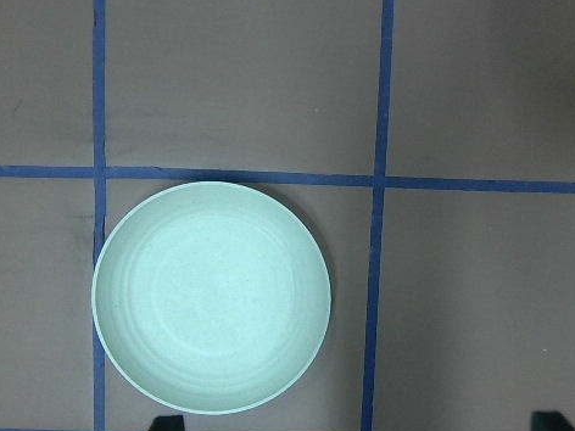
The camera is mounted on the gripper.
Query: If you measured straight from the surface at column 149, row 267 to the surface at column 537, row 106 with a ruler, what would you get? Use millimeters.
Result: 368 millimetres.
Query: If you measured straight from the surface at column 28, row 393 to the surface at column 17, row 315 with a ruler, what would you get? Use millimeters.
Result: 72 millimetres.
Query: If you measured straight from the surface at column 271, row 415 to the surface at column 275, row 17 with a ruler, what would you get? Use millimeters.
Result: 353 millimetres.
